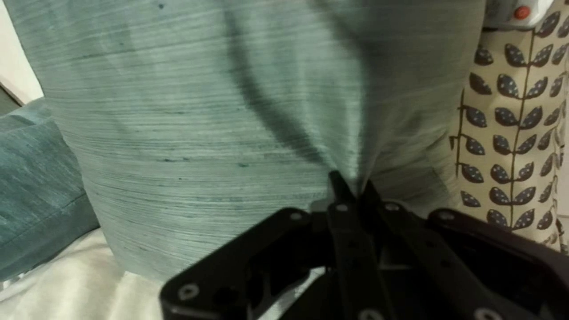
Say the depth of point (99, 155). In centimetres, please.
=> 23.2 cm
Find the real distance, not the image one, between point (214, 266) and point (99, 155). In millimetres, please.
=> 181 mm
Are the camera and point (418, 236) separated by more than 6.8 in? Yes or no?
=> no
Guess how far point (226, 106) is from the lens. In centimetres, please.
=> 16.4 cm
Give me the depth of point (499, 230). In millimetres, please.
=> 112 mm
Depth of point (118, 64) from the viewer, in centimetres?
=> 18.0 cm
